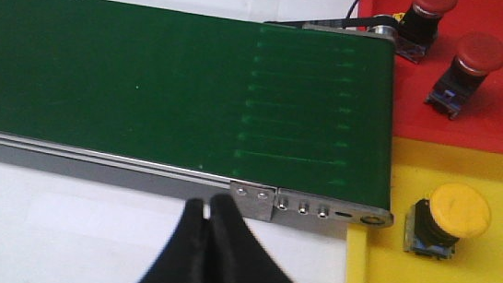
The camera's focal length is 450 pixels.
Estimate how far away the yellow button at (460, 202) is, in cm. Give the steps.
True size ≈ 3.6 cm
Edge pixels: (460, 183), (460, 237)
Size in pixels = 237 - 183 = 54 px
Depth = focal length × true size / size in pixels = 450 × 3.6 / 54 = 30.0 cm
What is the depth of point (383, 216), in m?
0.310
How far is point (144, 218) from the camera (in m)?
0.386
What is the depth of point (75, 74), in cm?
37.9
